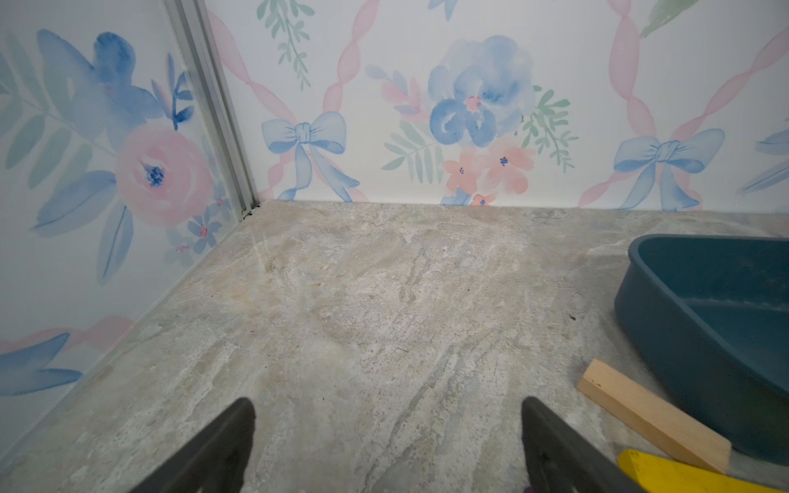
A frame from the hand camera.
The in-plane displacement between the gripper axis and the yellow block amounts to 15.2 centimetres right and 8.6 centimetres down.
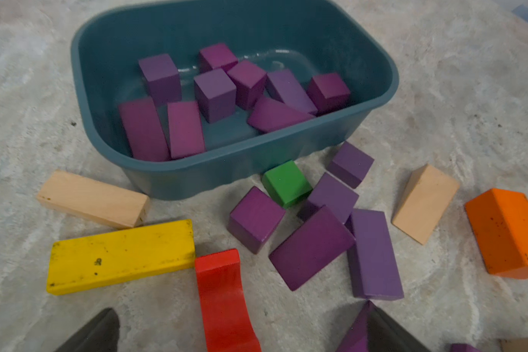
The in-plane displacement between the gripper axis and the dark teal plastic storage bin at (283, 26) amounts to 4.4 centimetres right and 9.3 centimetres up.
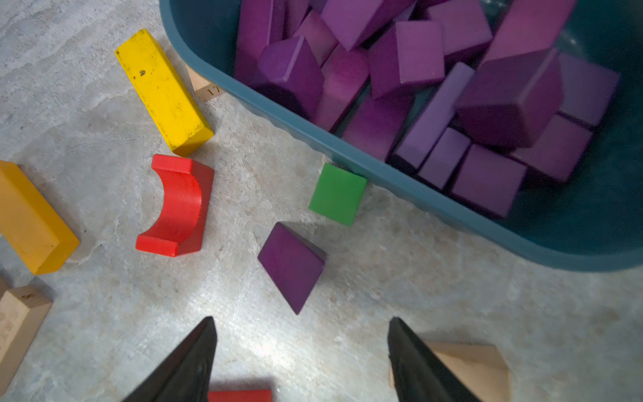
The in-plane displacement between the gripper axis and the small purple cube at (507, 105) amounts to 8.6 centimetres right and 7.9 centimetres up.
